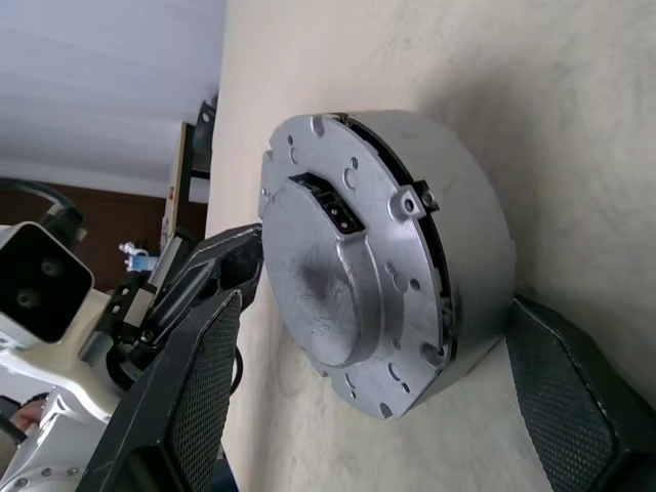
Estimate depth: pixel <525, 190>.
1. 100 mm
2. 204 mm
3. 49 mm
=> 1
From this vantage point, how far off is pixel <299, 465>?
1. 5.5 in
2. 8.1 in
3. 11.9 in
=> 2
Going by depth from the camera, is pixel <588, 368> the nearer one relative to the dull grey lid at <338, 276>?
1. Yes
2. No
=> 1
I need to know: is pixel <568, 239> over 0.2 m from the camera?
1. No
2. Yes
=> 1
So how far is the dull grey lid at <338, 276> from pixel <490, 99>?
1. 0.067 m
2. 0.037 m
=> 1
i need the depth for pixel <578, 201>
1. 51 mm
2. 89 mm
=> 2
